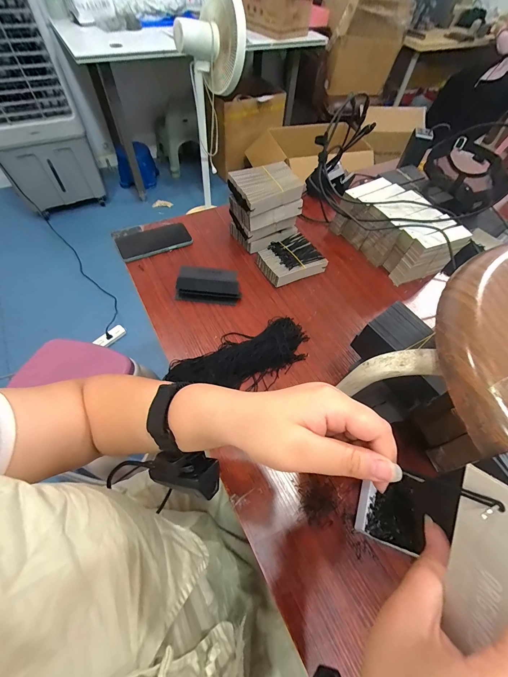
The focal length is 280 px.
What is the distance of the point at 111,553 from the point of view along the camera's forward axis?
199 millimetres

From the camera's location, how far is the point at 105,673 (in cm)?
15.9

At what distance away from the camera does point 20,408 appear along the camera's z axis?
24.5 centimetres

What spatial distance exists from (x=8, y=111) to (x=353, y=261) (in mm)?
1977

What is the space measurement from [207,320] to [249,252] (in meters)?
0.213

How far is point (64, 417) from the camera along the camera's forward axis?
271 mm

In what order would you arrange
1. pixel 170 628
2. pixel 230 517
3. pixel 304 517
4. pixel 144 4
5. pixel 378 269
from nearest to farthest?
pixel 170 628
pixel 304 517
pixel 230 517
pixel 378 269
pixel 144 4

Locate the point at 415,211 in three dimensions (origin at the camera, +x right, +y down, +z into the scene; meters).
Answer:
(0.351, -0.277, 0.600)

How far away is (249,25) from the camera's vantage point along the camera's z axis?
151.3 cm

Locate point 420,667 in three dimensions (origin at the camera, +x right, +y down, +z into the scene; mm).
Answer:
(75, 148, 124)

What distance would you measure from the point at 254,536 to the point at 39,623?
0.269m

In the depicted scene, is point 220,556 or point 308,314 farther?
point 308,314

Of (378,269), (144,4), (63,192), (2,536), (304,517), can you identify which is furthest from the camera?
(63,192)

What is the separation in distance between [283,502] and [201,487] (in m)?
0.186

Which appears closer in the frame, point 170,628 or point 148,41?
point 170,628

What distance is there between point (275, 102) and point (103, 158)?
1296mm

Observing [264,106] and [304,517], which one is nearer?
[304,517]

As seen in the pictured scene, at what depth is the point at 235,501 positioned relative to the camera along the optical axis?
0.384 meters

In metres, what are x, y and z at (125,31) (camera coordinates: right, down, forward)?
(-0.673, -1.612, 1.449)

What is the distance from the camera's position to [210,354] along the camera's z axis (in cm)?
49.9

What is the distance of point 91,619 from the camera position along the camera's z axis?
0.555 feet

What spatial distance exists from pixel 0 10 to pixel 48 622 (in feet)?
6.905

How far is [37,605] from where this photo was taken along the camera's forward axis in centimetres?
15.4
